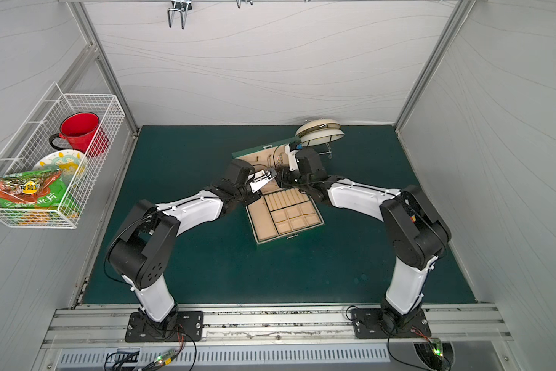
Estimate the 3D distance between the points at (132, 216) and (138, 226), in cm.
2.4
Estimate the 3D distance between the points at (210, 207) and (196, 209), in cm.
5.5
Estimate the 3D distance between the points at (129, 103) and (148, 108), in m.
0.07
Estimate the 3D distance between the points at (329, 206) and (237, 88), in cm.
62.2
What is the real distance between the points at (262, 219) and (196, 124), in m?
0.54
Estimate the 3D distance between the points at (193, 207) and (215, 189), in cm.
14.0
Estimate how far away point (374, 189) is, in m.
0.61
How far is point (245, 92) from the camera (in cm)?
112.8
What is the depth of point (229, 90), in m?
1.12
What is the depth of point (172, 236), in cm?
48.8
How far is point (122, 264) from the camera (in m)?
0.48
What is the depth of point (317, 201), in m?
0.73
